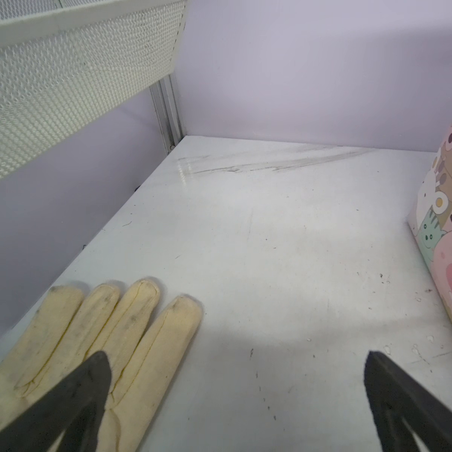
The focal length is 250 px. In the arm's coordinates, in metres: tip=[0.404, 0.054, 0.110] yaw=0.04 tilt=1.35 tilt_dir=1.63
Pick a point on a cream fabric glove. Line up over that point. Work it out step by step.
Cream fabric glove: at (105, 333)
Going straight down, the gripper lands at: (251, 440)
Offset right in the picture: about -0.112 m
Offset up in the picture: about 0.064 m
Picture right, in the arm's axes = (cos(yaw), sin(yaw)) = (cos(0.04), sin(0.04)) = (0.999, 0.040)
Picture up, in the arm's axes = (-sin(yaw), cos(yaw)) = (-0.040, 0.999)
Move = offset right * picture right + offset up * picture up = -0.112 * (0.999, 0.040) + 0.064 * (-0.040, 0.999) = (-0.114, 0.059) m
Goal = tip + move = (0.404, 0.054) + (-0.114, 0.059) = (0.290, 0.113) m
Length of the move = sqrt((-0.114)^2 + 0.059^2) = 0.128 m
Lined up before moving (within 0.02 m)? 0.128 >= 0.02, so no
